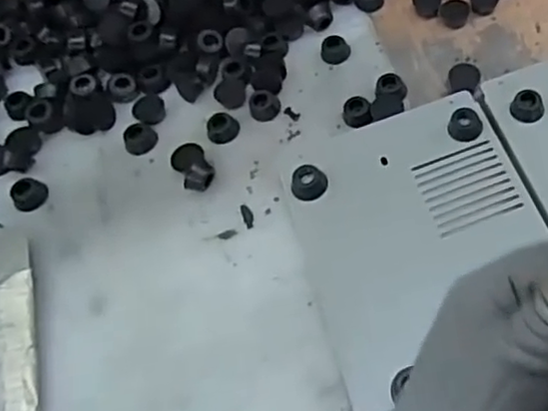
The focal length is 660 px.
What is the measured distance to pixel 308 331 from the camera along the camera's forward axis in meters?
0.437

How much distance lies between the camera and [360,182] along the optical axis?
1.525 feet

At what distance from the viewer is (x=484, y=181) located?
17.15 inches

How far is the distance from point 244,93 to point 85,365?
0.223 metres

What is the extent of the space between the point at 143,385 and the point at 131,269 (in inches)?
3.15

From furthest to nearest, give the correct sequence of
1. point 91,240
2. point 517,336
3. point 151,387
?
point 91,240 > point 151,387 > point 517,336

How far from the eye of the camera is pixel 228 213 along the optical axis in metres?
0.496

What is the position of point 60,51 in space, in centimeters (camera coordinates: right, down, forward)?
(-17.0, -12.8, 58.1)

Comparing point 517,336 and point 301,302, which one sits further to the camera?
point 301,302

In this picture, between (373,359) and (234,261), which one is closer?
(373,359)

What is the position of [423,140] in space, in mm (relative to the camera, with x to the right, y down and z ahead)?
(107, -47, 463)

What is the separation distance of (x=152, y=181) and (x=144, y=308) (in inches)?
3.90

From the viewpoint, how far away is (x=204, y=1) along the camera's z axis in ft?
1.829

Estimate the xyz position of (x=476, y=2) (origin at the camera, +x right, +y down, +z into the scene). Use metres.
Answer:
(0.168, -0.171, 0.522)

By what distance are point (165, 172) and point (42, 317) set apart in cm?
12.5

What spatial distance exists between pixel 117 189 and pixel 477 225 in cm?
27.0

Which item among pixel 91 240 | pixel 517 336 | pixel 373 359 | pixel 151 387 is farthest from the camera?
pixel 91 240

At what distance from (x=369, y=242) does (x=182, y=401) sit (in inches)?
5.93

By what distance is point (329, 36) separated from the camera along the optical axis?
531 mm

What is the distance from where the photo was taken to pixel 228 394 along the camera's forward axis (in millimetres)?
440

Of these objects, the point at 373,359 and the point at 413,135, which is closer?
the point at 373,359

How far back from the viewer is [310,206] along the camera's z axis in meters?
0.474

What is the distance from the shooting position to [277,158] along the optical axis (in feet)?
1.658
